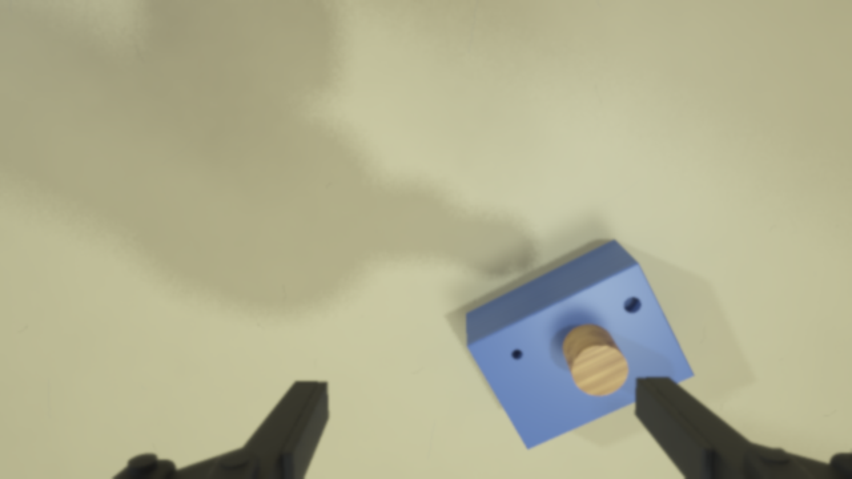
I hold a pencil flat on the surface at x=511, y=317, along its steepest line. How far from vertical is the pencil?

1 degree

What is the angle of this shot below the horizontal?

75 degrees

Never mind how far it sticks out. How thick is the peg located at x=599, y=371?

0.7 in

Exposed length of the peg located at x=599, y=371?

0.7 in

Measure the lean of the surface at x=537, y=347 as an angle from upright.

90 degrees

